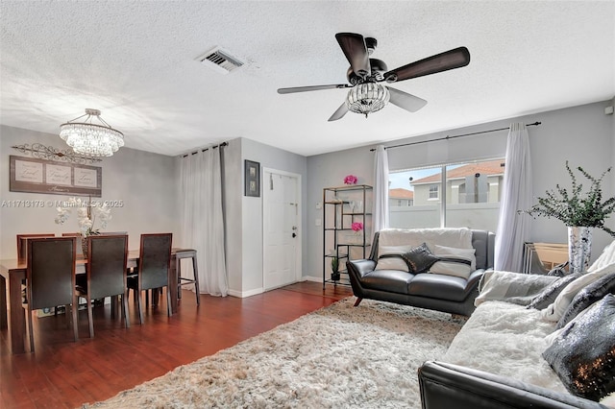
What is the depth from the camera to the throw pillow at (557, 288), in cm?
202.5
